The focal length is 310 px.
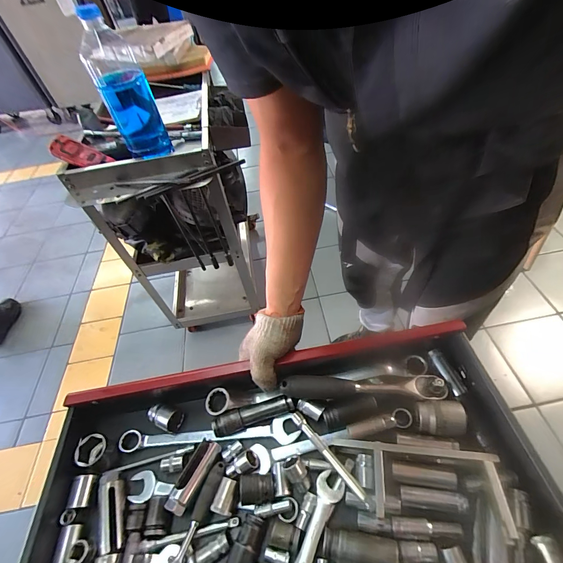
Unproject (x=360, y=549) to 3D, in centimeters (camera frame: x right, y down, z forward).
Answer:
(8.7, 29.3, 32.8)

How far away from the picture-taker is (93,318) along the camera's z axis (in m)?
1.547

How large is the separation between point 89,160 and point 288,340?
66.6 centimetres

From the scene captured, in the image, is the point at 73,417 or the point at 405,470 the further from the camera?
the point at 73,417

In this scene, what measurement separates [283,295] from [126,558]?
1.205 feet

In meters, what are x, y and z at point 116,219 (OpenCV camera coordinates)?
(-0.496, -0.185, 0.938)

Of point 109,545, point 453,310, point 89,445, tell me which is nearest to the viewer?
point 109,545

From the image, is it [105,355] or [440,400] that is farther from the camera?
[105,355]

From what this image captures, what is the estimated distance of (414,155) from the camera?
421mm

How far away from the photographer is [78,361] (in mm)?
1351

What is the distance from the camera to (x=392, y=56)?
21.0 centimetres

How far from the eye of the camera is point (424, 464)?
383 millimetres

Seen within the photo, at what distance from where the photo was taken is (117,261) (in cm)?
182.6

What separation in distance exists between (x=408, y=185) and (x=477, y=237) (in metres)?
0.121

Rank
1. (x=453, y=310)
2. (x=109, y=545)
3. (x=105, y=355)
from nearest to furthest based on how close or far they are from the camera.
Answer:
(x=109, y=545) → (x=453, y=310) → (x=105, y=355)

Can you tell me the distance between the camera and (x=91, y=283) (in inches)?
65.71

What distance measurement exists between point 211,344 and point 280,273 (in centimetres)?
104.5

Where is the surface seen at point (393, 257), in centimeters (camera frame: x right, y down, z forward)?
(24.3, -5.2, 65.8)

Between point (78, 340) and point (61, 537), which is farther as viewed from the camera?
point (78, 340)

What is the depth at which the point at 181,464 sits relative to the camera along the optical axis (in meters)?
0.435

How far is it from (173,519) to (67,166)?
76.6 cm

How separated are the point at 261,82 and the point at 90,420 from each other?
51.2cm

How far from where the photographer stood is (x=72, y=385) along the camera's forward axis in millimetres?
1308
